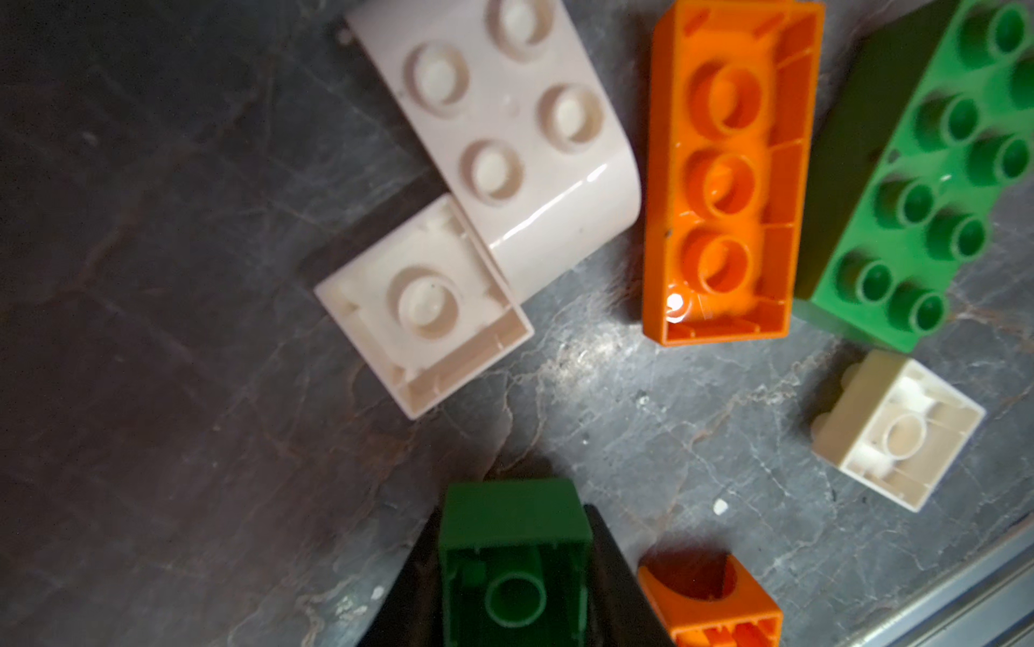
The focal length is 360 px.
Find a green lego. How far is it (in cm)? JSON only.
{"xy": [515, 537], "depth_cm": 7.7}
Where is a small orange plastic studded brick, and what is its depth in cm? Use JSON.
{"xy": [734, 77], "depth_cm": 7.5}
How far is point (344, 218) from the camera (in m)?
0.080
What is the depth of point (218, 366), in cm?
8.3
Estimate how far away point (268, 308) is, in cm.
8.2
